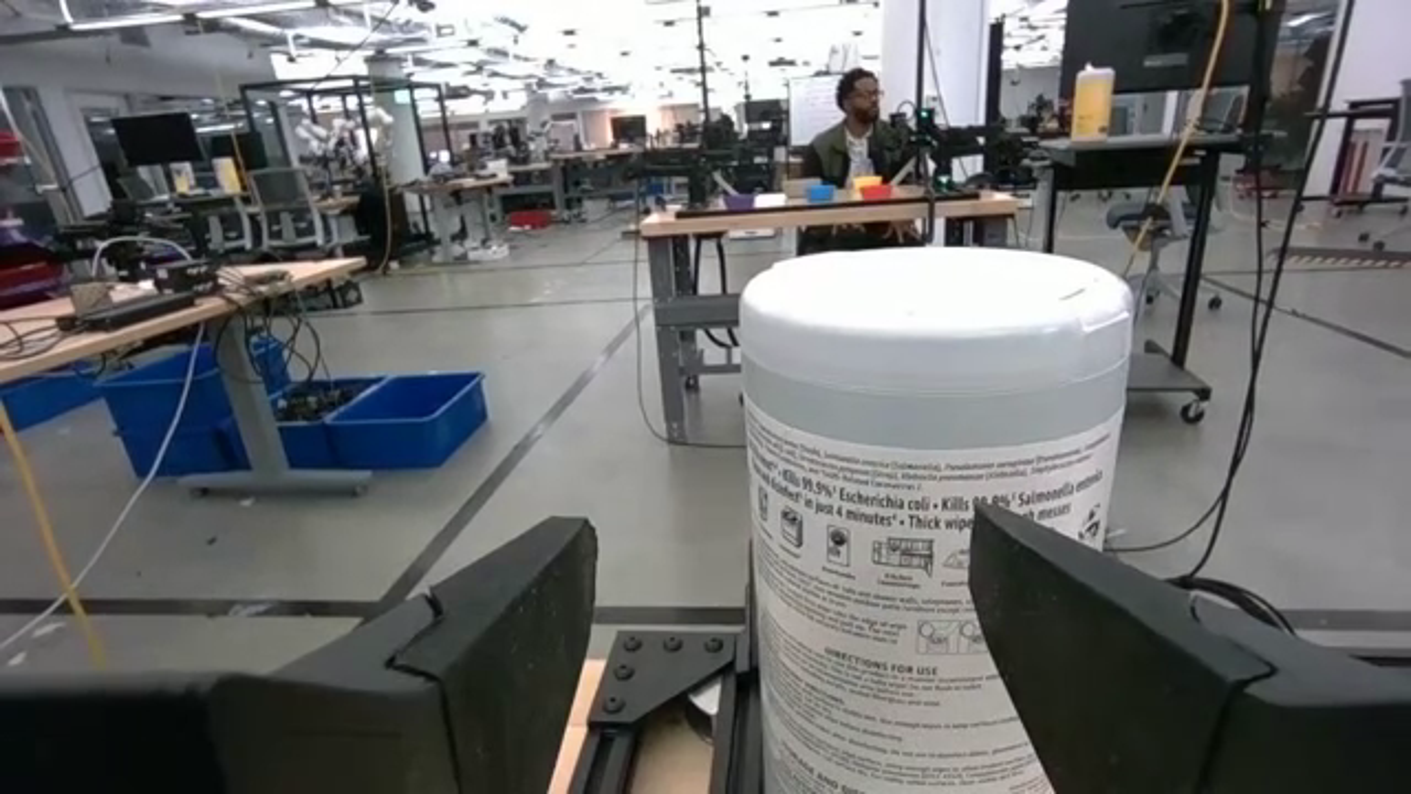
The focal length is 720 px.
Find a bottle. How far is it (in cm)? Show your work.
Location: (1094, 80)
Opposite edges: (1089, 139), (1096, 69)
Apparent span = √((1096 - 1089)² + (139 - 69)²) = 70 px
Physical span ≈ 20.6 cm
Distance = focal length · physical span / apparent span = 720 · 20.6 / 70 = 211.9 cm
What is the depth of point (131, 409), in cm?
247.0
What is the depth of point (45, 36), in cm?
431.5
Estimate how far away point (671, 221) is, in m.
2.31
